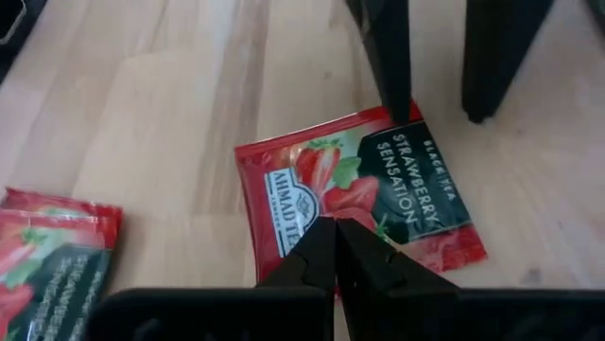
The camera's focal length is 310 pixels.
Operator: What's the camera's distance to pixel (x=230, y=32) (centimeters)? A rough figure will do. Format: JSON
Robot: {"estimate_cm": 16}
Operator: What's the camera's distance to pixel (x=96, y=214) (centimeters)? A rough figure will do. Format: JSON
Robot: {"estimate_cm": 13}
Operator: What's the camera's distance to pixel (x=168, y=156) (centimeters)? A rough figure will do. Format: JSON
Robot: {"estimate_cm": 13}
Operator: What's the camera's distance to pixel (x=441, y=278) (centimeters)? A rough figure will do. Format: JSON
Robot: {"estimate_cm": 6}
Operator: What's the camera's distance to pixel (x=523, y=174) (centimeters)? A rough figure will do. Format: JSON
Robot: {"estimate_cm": 10}
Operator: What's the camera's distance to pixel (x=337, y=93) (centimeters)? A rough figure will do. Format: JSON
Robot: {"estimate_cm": 13}
